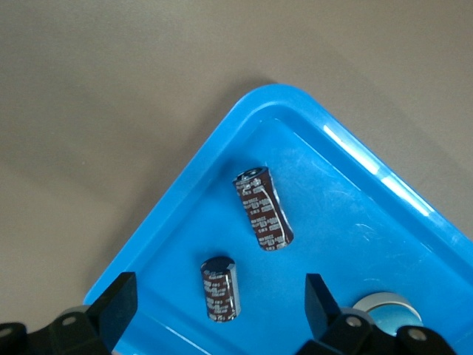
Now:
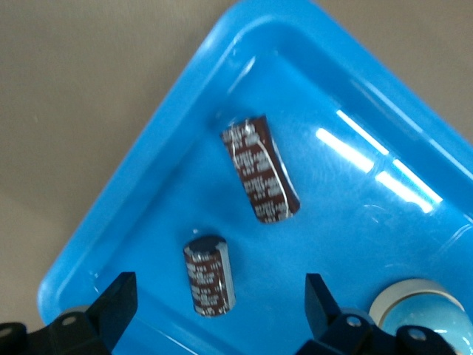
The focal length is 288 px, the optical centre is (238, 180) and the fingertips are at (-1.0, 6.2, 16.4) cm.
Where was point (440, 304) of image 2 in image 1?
[401, 313]
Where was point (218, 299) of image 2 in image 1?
[228, 308]
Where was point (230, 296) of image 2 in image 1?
[237, 306]
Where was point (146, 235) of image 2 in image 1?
[170, 256]
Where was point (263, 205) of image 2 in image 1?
[265, 237]
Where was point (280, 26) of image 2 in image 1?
[281, 107]
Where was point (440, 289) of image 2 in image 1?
[403, 301]
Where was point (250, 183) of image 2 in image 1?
[255, 221]
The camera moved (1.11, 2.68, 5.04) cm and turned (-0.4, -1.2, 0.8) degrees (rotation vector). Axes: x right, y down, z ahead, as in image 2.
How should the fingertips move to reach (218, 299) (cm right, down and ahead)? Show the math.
Match in image 1: (228, 308)
Lens distortion: small
With the camera's turn undone = (228, 308) rotated by (0.4, 1.2, -0.8) degrees = (236, 306)
Shift in x = 236 - 218 = 18 px
Pixels from centre = 236 - 238 = -2 px
Depth = (focal length * move right - pixels from centre * move ahead) / shift = (288 * 1.11 - (-2) * 5.04) / 18 = (319.68 - (-10.08)) / 18 = 329.76 / 18 = 18.3 cm
Right of the camera = (x - centre x) * depth / focal length = (218 - 238) * 18.3 / 288 = -1.3 cm
Down from the camera = (y - centre y) * depth / focal length = (299 - 180) * 18.3 / 288 = 7.6 cm
Offset = (right, down, depth) - fingertips = (-1.3, 7.6, 18.3) - (-1.0, 6.2, 16.4) = (-0.3, 1.4, 1.9) cm
If I closed now, would that point be between the fingertips? no
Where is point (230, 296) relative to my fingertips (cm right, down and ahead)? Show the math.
Match in image 1: (237, 306)
Lens distortion: small, but there's too little parallax to triangulate reliably
Depth ≈ 19.1 cm
Right of the camera = (x - centre x) * depth / focal length = (230 - 238) * 19.1 / 288 = -0.5 cm
Down from the camera = (y - centre y) * depth / focal length = (296 - 180) * 19.1 / 288 = 7.7 cm
Offset = (right, down, depth) - fingertips = (-0.5, 7.7, 19.1) - (-1.0, 6.2, 16.4) = (0.5, 1.5, 2.7) cm
If I closed now, would that point be between the fingertips? no
